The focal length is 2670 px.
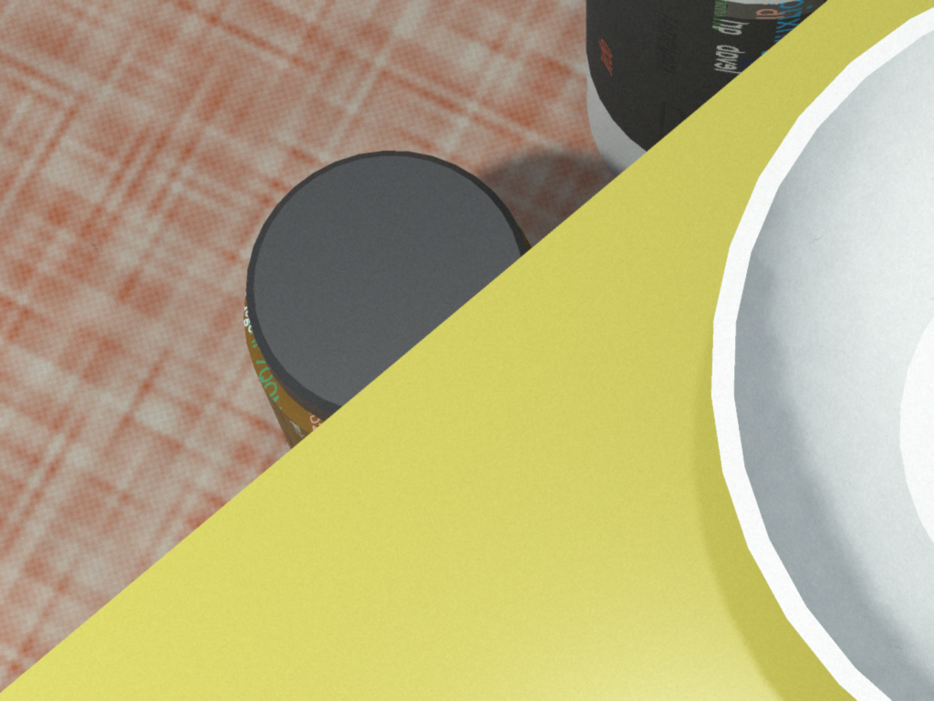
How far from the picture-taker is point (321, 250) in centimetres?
58.6

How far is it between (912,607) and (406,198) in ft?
0.769

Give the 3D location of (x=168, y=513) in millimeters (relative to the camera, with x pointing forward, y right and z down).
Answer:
(701, -78, 43)

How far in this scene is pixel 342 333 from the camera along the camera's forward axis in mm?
581

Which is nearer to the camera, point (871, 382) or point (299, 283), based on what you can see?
point (871, 382)

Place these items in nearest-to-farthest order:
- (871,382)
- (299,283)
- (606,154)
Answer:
(871,382)
(299,283)
(606,154)

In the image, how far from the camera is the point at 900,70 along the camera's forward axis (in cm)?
37.9

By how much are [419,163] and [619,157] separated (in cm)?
12.4

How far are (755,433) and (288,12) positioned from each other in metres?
0.395

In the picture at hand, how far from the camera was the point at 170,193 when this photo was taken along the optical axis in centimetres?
72.6

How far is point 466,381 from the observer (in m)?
0.403

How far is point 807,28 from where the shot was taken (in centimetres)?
41.6

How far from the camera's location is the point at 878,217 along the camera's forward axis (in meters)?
0.390

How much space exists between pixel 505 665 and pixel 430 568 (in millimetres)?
18

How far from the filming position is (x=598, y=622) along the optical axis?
0.392 meters

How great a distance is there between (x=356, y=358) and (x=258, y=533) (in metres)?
0.183

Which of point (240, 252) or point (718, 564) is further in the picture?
point (240, 252)

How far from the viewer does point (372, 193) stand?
590 mm

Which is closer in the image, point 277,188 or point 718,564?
point 718,564

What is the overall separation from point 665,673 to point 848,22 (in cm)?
10.6

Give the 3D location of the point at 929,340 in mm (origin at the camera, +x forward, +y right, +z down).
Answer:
(397, 69, -1)

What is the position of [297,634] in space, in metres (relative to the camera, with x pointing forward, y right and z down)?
(0.393, -0.025, 0.042)

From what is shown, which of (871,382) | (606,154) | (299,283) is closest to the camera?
(871,382)
